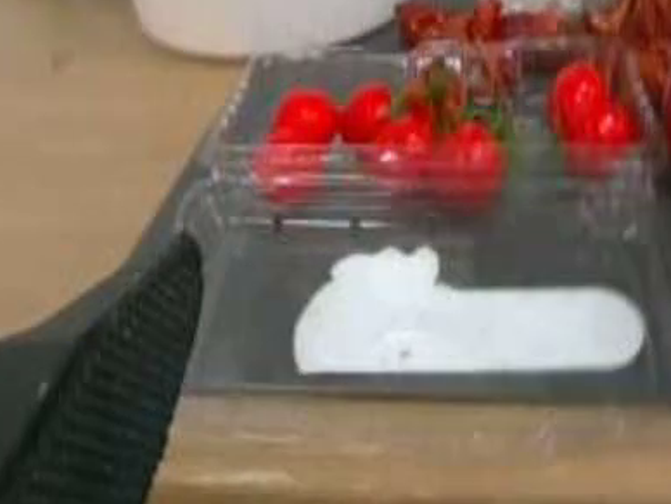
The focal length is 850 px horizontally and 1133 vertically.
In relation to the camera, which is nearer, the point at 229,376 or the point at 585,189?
the point at 229,376

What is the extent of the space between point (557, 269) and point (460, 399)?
0.064m

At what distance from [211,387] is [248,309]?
3.3 cm

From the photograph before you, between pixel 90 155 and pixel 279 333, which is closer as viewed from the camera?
pixel 279 333

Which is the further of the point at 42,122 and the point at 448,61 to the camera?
the point at 42,122

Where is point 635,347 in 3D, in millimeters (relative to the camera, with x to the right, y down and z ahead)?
(102, 25, 276)

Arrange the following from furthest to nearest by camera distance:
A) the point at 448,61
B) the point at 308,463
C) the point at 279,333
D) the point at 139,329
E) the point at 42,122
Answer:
the point at 42,122 → the point at 448,61 → the point at 279,333 → the point at 308,463 → the point at 139,329

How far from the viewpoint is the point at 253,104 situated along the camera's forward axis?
0.454 m

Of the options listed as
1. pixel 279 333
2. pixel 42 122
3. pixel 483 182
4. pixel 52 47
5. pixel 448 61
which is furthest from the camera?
pixel 52 47

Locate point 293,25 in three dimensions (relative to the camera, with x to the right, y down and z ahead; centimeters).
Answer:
(-2.3, -9.9, 49.8)

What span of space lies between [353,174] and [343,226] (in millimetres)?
22

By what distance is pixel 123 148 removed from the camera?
440mm

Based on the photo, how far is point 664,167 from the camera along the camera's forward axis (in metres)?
0.332

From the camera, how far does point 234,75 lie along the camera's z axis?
0.502 meters

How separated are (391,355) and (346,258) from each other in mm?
47

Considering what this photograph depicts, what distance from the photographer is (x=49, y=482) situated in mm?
88

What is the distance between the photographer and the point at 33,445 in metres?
0.086

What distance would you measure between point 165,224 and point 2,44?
0.253m

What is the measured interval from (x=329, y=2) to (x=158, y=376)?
406mm

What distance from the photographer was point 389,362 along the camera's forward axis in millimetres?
285

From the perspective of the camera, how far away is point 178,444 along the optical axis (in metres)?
0.273

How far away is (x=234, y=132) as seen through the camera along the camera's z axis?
1.408 feet

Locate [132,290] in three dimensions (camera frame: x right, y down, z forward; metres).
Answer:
(-0.023, 0.003, 0.104)
